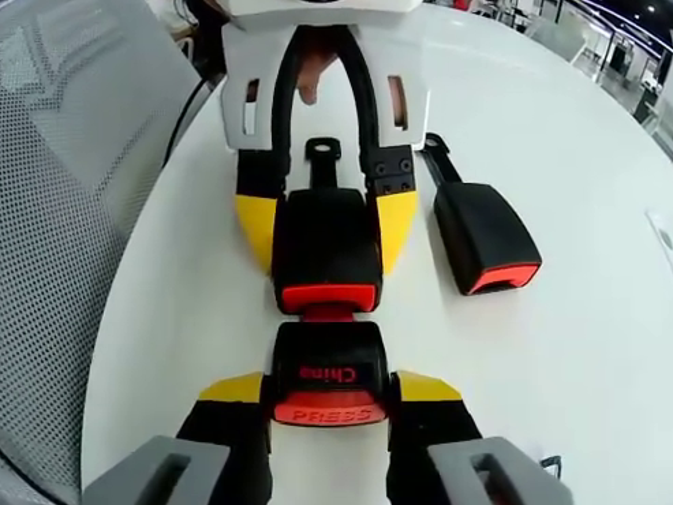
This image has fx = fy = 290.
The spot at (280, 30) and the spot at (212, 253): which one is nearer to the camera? The spot at (280, 30) is in front.
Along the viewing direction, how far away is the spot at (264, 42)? 100 millimetres from the camera.
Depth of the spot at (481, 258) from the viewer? Around 145 millimetres.
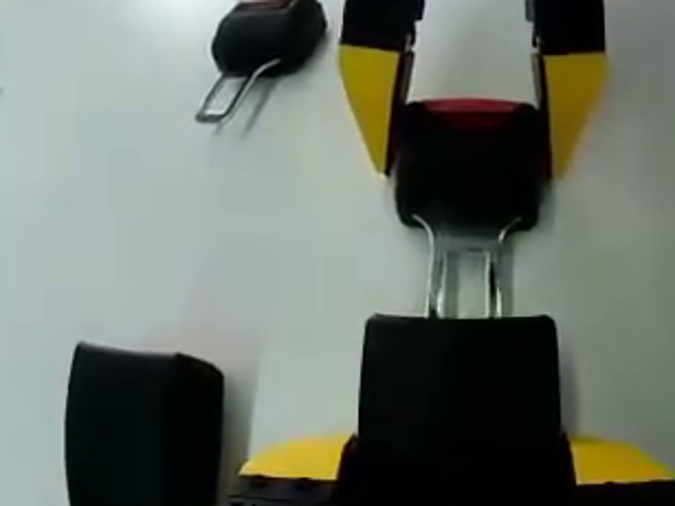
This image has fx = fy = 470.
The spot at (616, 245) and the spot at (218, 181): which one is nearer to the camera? The spot at (616, 245) is in front.
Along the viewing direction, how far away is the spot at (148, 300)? 183 millimetres from the camera.
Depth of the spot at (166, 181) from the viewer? Around 212 millimetres.
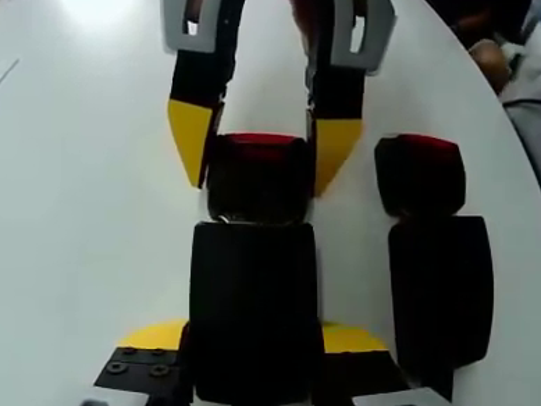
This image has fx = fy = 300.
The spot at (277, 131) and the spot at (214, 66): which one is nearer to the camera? The spot at (214, 66) is in front.
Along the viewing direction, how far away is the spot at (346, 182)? 172 millimetres from the camera.
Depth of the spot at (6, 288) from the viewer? Around 123 millimetres.
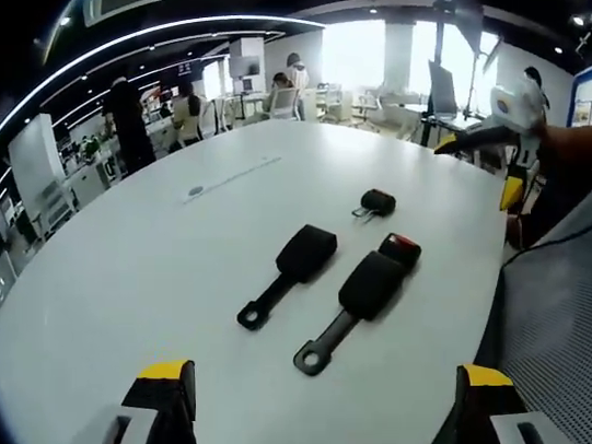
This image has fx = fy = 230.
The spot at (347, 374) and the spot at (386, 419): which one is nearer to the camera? The spot at (386, 419) is in front.
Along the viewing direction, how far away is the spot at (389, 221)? 357 millimetres from the camera.
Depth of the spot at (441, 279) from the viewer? Around 253 millimetres.
